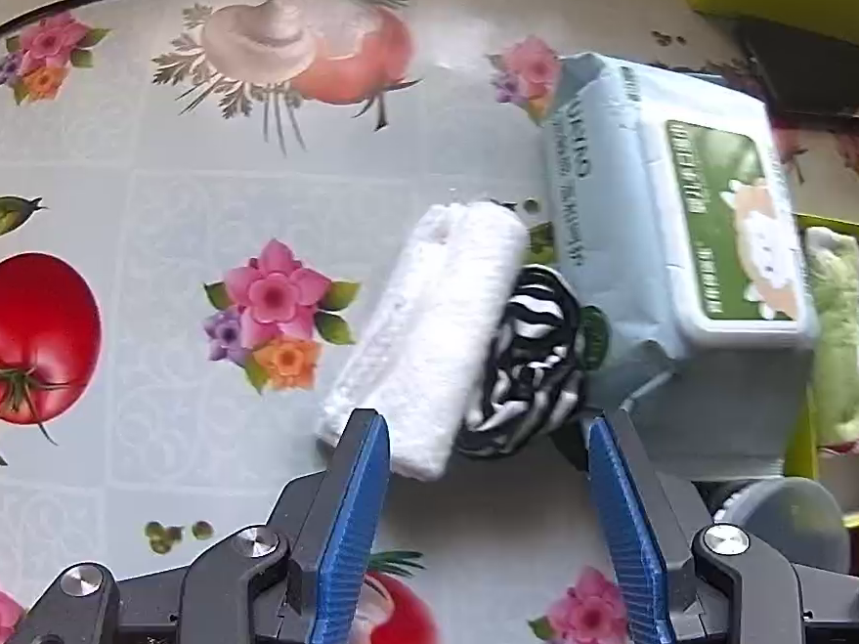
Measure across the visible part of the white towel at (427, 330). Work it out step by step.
Real size ≈ 4.3 cm
Edge pixels: (375, 310), (485, 353)
Apparent size = √((485 - 375)² + (353 - 310)²) = 118 px
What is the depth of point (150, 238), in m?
0.211
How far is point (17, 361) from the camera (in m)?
0.179
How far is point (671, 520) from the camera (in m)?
0.083
